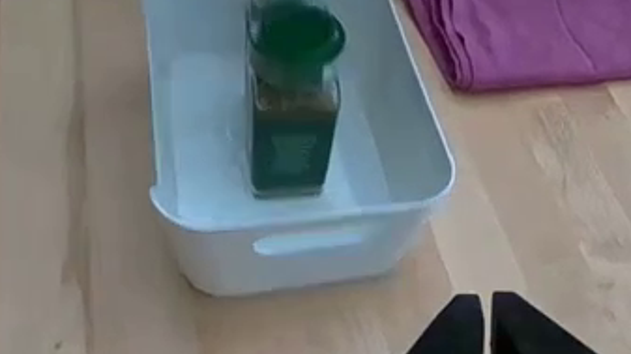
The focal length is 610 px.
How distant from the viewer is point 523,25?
0.47 m

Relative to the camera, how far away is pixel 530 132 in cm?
42.3

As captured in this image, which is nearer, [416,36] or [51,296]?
[51,296]

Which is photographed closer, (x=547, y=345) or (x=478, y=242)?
(x=547, y=345)

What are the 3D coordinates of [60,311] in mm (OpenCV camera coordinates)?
(-122, 67, 319)

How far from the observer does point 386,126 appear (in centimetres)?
37.6

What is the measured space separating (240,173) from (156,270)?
0.246 feet

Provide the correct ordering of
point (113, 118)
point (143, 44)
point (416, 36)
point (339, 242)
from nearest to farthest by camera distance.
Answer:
1. point (339, 242)
2. point (113, 118)
3. point (143, 44)
4. point (416, 36)

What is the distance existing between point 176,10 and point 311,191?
0.14 m

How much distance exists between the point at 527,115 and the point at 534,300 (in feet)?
0.50

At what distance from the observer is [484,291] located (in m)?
0.34

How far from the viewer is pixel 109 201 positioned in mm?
359

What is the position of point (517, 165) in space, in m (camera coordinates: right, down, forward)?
(0.139, -0.008, 0.402)

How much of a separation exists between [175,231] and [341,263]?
0.283ft

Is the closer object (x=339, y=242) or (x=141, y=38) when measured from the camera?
(x=339, y=242)

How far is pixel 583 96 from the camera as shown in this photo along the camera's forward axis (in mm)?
451

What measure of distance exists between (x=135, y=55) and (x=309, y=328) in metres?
0.22

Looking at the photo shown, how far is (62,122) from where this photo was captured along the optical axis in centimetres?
38.9

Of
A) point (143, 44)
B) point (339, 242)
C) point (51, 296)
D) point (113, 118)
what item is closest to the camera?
point (339, 242)

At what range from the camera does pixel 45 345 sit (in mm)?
308

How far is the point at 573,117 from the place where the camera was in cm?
43.6

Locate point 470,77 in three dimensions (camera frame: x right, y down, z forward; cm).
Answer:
(11.1, -7.1, 42.7)
